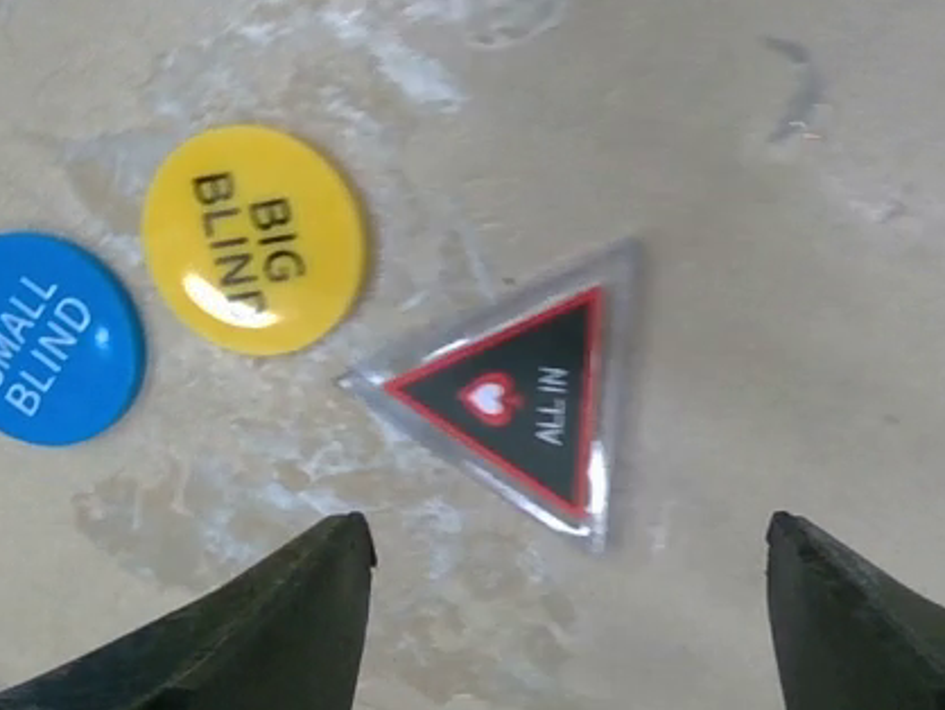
Can you measure the triangular token at pixel (521,401) to the yellow token at pixel (254,240)? Answer in a sentence.
=> They're about 0.067 meters apart.
Checking: how far is the triangular token at pixel (521,401) from my camera right now? Answer in a sentence.
=> It's roughly 0.212 meters from the lens.
The yellow token at pixel (254,240): how wide? Tell me briefly.
=> Around 0.050 meters, I'd say.
Please report the distance between the lens and the yellow token at pixel (254,240). Answer in a sentence.
=> It's roughly 0.211 meters from the lens.
